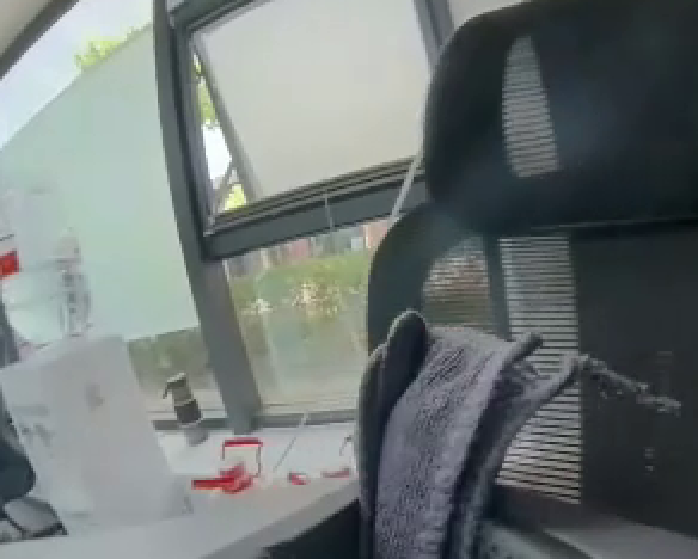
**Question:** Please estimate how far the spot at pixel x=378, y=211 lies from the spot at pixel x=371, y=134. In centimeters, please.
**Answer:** Approximately 27.9cm.

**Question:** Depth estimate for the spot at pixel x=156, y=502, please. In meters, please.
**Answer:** Somewhere near 0.961m.

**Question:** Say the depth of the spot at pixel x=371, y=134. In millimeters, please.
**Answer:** The depth is 1121mm.

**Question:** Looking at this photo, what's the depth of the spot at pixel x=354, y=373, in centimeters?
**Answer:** It's about 121.7cm away.

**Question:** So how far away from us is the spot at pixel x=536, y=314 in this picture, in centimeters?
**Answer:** Depth: 21.1cm.

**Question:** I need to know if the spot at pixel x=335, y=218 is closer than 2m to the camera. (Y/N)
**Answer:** Y

